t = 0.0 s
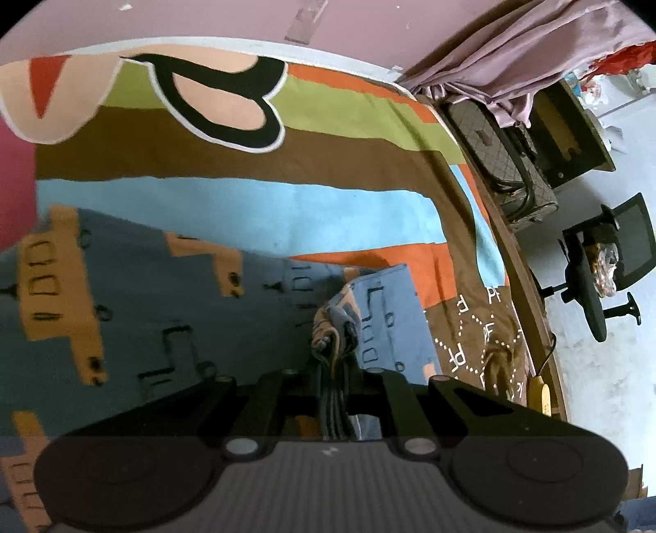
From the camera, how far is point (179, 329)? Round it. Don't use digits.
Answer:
Fourteen centimetres.
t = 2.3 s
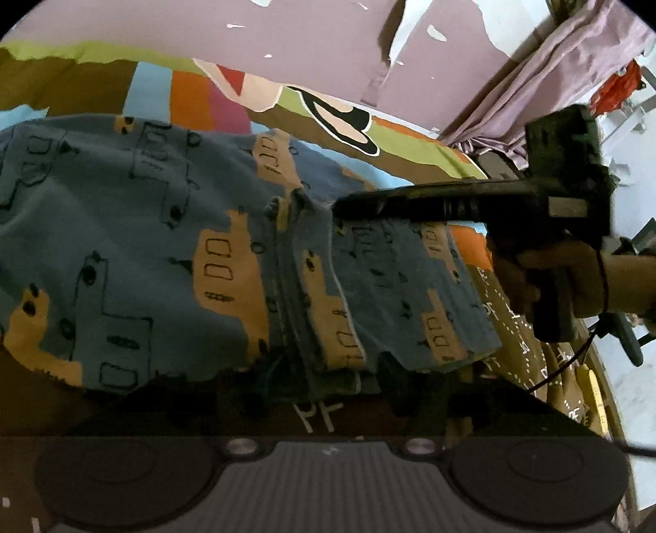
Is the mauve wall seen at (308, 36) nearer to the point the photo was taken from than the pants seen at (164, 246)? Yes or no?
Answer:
No.
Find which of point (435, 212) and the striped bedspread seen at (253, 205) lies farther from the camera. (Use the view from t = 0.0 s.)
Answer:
Point (435, 212).
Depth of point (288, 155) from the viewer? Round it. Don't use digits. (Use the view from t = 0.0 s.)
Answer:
Twenty-four centimetres.
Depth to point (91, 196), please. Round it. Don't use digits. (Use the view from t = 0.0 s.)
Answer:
Thirteen centimetres.
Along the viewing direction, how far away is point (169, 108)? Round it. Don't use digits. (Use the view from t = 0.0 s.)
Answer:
Seventeen centimetres.
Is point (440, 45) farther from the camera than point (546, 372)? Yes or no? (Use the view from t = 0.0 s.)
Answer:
No.
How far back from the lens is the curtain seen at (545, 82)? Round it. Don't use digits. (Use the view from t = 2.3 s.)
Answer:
Forty-eight centimetres.
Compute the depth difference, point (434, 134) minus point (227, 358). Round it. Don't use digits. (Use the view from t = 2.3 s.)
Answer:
Fifty-six centimetres.
